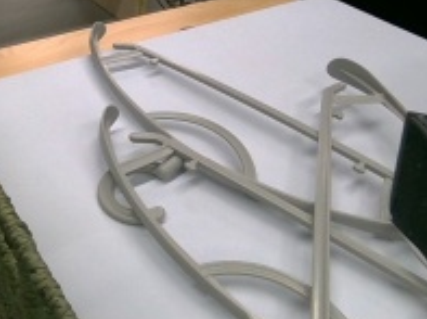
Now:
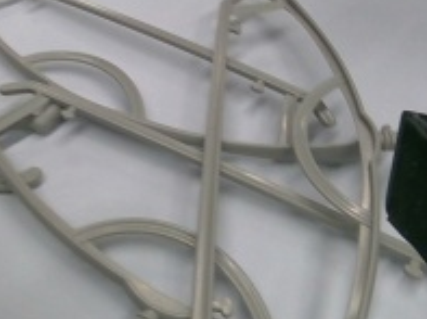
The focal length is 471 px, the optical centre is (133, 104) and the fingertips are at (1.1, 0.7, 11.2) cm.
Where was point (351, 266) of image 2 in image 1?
out of view
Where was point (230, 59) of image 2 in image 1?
[334, 140]
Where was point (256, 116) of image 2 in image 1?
[356, 194]
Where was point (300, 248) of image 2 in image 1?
[403, 318]
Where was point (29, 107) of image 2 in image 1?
[155, 155]
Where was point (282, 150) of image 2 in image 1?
[386, 226]
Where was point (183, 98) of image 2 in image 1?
[287, 169]
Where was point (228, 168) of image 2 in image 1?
[337, 234]
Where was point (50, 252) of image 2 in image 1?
[175, 282]
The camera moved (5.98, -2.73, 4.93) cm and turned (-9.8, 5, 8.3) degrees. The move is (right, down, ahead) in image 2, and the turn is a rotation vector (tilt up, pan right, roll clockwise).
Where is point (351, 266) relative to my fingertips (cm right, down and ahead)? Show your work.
In image 1: out of view, so can't triangulate
Estimated depth ≈ 26.5 cm
Right of the camera ≈ 12.4 cm
Down from the camera ≈ 9.2 cm
Offset = (right, down, depth) - fingertips = (12.4, 9.2, 26.5) - (1.1, 0.7, 11.2) = (11.3, 8.5, 15.3) cm
Is that point where the fingertips would close? no
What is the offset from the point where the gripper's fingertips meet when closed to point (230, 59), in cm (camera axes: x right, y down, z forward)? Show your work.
In image 1: (334, 140)
Lens distortion: small
Corrected for the turn = (334, 140) rotated by (9.8, -5, -8.3) degrees = (285, 34)
Parallax in x = 285 - 230 = 55 px
Pixels from centre = 285 - 133 = 152 px
Depth = (focal length * move right - pixels from centre * move ahead) / parallax = (471 * 5.98 - 152 * 4.93) / 55 = (2816.58 - 749.36) / 55 = 2067.22 / 55 = 37.6 cm
Right of the camera = (x - centre x) * depth / focal length = (230 - 133) * 37.6 / 471 = 7.7 cm
Down from the camera = (y - centre y) * depth / focal length = (59 - 104) * 37.6 / 471 = -3.6 cm
Offset = (right, down, depth) - fingertips = (7.7, -3.6, 37.6) - (1.1, 0.7, 11.2) = (6.6, -4.3, 26.4) cm
Is that point where the fingertips would close? no
